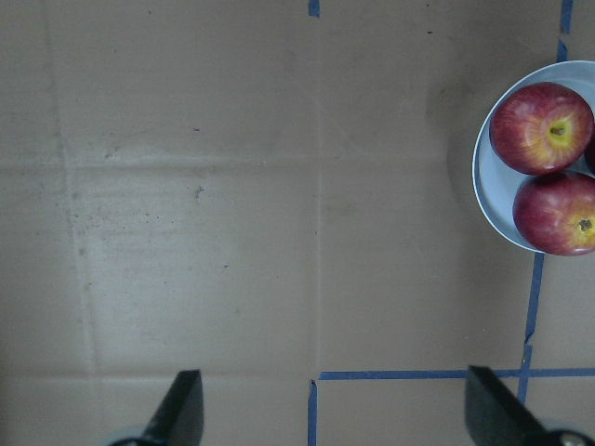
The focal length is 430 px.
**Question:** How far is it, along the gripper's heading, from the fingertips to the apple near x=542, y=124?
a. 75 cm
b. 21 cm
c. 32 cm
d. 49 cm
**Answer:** b

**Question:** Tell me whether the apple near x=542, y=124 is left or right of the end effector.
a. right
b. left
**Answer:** a

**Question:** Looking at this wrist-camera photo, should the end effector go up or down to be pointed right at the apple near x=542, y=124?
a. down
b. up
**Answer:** b

